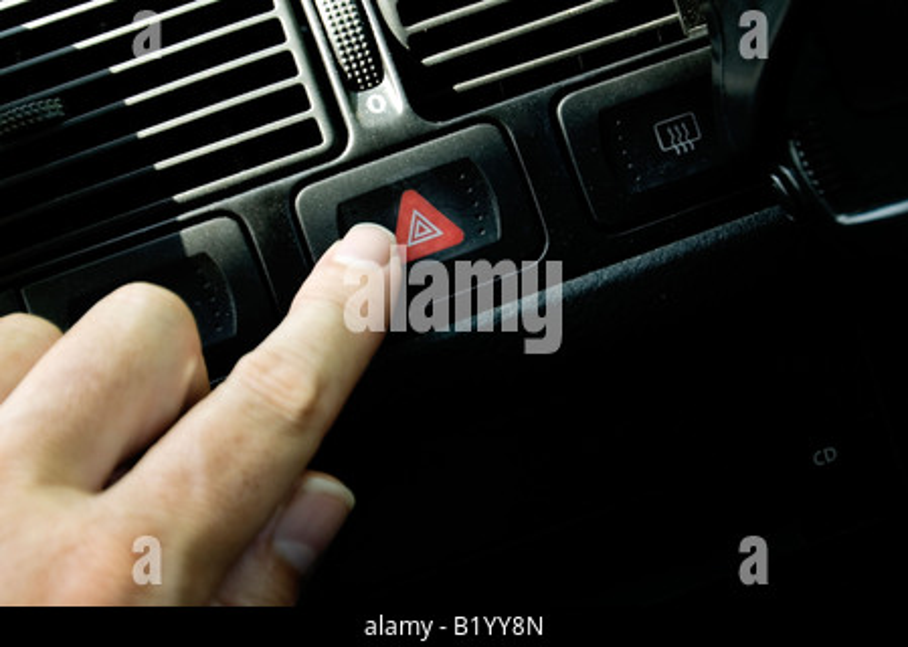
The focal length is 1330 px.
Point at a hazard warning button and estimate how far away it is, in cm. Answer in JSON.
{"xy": [431, 211], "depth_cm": 32.1}
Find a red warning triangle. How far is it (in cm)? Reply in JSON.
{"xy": [423, 227], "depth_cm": 32.0}
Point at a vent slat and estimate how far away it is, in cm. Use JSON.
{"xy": [565, 53], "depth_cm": 32.0}
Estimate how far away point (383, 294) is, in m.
0.304
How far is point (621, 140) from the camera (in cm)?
32.4
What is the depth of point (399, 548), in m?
0.338
